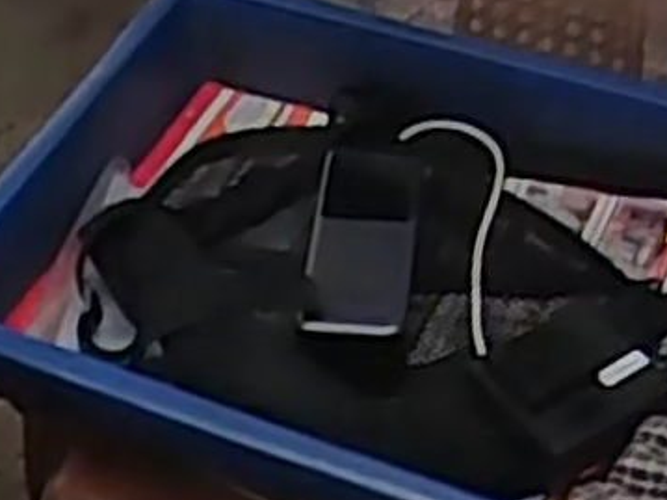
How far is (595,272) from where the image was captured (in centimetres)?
76.3

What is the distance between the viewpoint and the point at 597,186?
2.686 feet

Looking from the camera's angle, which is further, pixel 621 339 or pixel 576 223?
pixel 576 223

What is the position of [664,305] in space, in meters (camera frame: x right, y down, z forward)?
(0.173, 0.029, 0.739)

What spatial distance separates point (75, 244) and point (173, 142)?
0.436ft

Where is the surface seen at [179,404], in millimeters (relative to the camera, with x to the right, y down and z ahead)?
(-69, 69, 648)

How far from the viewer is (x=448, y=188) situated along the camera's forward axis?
2.607 feet

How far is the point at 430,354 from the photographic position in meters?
0.747

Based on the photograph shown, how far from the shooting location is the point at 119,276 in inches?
29.47

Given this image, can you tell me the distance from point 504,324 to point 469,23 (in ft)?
0.781

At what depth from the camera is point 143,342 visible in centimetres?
71.4

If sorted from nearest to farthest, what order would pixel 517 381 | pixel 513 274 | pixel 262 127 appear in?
pixel 517 381
pixel 513 274
pixel 262 127

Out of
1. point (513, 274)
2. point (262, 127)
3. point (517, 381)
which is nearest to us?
point (517, 381)

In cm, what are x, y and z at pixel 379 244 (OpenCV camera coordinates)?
(2.4, -0.3, 73.5)

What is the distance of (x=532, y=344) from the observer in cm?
69.1

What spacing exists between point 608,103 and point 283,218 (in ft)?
0.633

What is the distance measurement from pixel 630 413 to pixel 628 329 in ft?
0.230

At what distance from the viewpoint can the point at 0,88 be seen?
5.590 ft

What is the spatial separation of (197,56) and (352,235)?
0.169 metres

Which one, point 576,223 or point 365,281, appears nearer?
point 365,281

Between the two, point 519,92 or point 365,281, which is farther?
point 519,92

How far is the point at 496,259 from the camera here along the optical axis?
75.2 cm

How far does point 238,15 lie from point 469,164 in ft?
0.516
